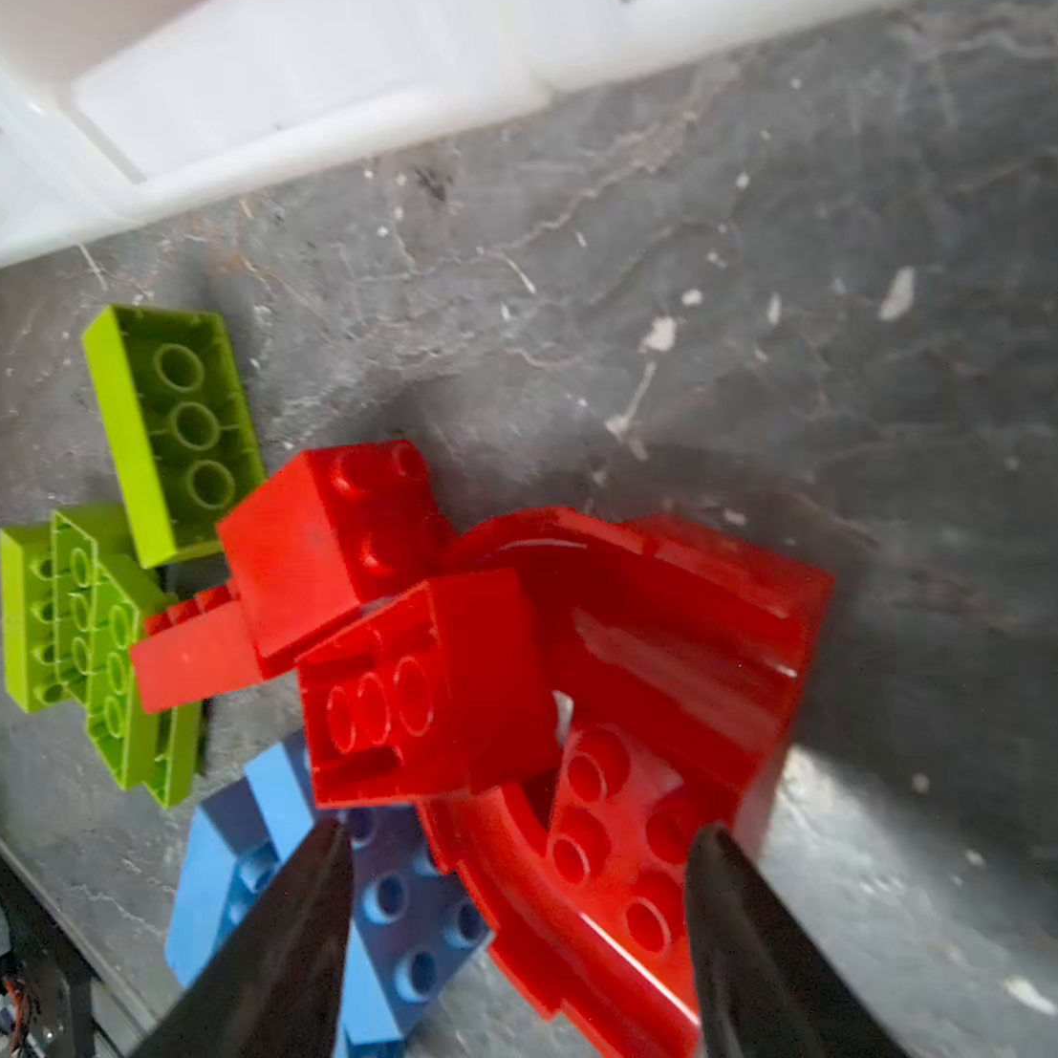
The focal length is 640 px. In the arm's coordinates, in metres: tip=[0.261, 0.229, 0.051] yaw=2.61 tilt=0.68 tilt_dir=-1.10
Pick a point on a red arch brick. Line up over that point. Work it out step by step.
Red arch brick: pixel (646, 805)
Where the gripper would land: (586, 802)
Offset right in the picture ~ 0.010 m
Offset up in the picture ~ 0.002 m
Picture right, in the arm's axes = (cos(yaw), sin(yaw)) = (cos(2.61), sin(2.61)) = (-0.862, 0.507)
Picture up, in the arm's axes = (-sin(yaw), cos(yaw)) = (-0.507, -0.862)
Move = offset right * picture right + offset up * picture up = 0.010 * (-0.862, 0.507) + 0.002 * (-0.507, -0.862) = (-0.010, 0.003) m
Target = tip + move = (0.261, 0.229) + (-0.010, 0.003) = (0.251, 0.232) m
Length of the move = sqrt((-0.010)**2 + 0.003**2) = 0.010 m
Lined up to begin with (within 0.02 m)? 0.010 < 0.02, so yes
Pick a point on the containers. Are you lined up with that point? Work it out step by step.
Containers: pixel (257, 78)
Where the gripper would land: (586, 802)
Offset right in the picture ~ -0.057 m
Offset up in the picture ~ 0.114 m
Picture right, in the arm's axes = (cos(yaw), sin(yaw)) = (cos(2.61), sin(2.61)) = (-0.862, 0.507)
Picture up, in the arm's axes = (-sin(yaw), cos(yaw)) = (-0.507, -0.862)
Move = offset right * picture right + offset up * picture up = -0.057 * (-0.862, 0.507) + 0.114 * (-0.507, -0.862) = (-0.009, -0.127) m
Target = tip + move = (0.261, 0.229) + (-0.009, -0.127) = (0.252, 0.102) m
Length of the move = sqrt((-0.009)**2 + (-0.127)**2) = 0.127 m
Lined up (within 0.02 m)? 0.127 >= 0.02, so no
